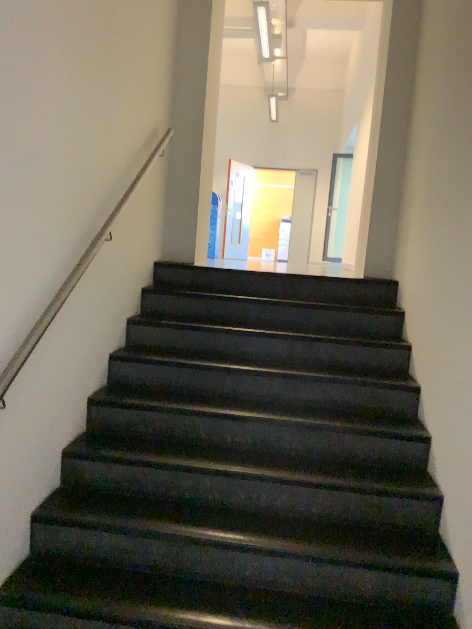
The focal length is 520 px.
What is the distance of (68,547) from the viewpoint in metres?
2.08

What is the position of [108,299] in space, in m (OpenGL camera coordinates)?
(-0.67, 0.04, -2.76)

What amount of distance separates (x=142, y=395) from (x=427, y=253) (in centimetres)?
167

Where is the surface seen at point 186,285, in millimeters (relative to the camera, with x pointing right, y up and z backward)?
(-326, 153, -3535)

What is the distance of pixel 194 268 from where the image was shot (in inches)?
144

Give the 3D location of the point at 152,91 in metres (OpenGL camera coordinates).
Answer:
(-0.51, 1.35, -3.24)

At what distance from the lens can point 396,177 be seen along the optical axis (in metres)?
3.66

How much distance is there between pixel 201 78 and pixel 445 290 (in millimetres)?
2394

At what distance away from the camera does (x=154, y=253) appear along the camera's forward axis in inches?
143

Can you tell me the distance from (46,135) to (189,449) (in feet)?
4.92

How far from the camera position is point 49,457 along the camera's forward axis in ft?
7.19

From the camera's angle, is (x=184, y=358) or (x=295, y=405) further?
(x=184, y=358)

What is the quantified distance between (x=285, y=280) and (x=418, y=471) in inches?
61.4

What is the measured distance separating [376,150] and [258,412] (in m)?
2.23

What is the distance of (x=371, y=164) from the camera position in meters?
3.84

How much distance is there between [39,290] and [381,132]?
2771mm

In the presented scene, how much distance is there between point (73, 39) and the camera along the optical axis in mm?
2051

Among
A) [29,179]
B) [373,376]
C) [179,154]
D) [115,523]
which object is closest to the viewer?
[29,179]

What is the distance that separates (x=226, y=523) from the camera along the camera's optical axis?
7.13ft

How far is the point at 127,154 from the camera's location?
288 cm

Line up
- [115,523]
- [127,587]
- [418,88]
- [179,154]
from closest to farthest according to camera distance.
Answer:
1. [127,587]
2. [115,523]
3. [418,88]
4. [179,154]

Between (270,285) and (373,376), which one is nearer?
(373,376)

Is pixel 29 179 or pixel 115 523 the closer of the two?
pixel 29 179
